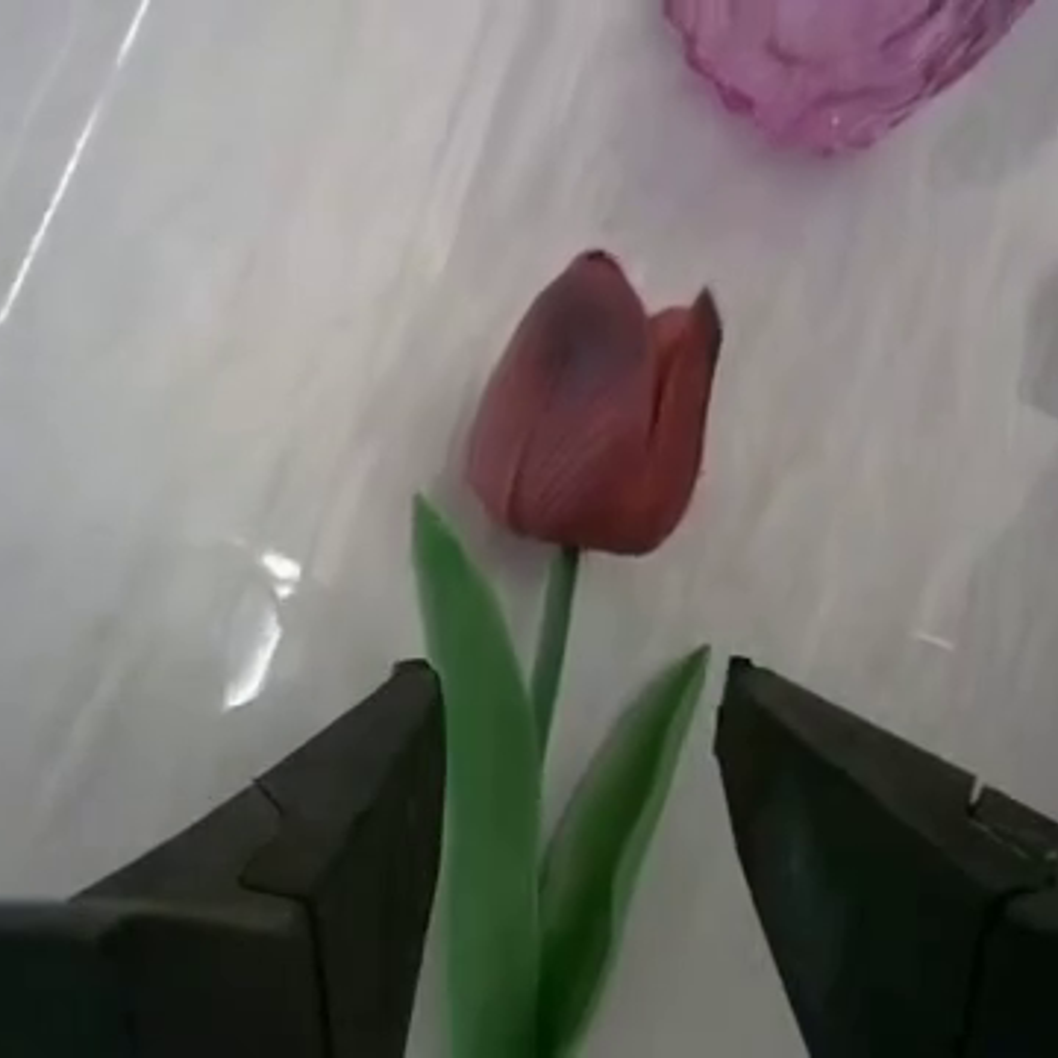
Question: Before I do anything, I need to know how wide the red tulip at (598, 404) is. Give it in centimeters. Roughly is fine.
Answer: About 3 centimeters across.

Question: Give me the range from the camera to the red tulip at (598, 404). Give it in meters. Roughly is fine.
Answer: Depth: 0.14 meters.

